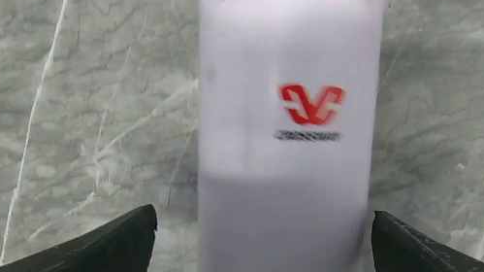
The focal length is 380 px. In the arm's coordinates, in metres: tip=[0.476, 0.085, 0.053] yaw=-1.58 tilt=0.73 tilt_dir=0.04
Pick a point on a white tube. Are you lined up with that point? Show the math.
White tube: at (291, 37)
Going straight down, the gripper lands at: (262, 218)
Offset right in the image ≈ 0.011 m
Offset up in the image ≈ 0.062 m
Image right, in the arm's axes = (cos(yaw), sin(yaw)) = (cos(-1.58), sin(-1.58)) = (-0.009, -1.000)
Image up, in the arm's axes = (-sin(yaw), cos(yaw)) = (1.000, -0.009)
Move = offset right · image right + offset up · image up = 0.011 · (-0.009, -1.000) + 0.062 · (1.000, -0.009) = (0.062, -0.012) m
Goal = tip + move = (0.476, 0.085) + (0.062, -0.012) = (0.538, 0.073) m
Distance to move = √(0.062² + (-0.012)²) = 0.063 m
Lined up (within 0.02 m)? 0.063 ≥ 0.02, so no
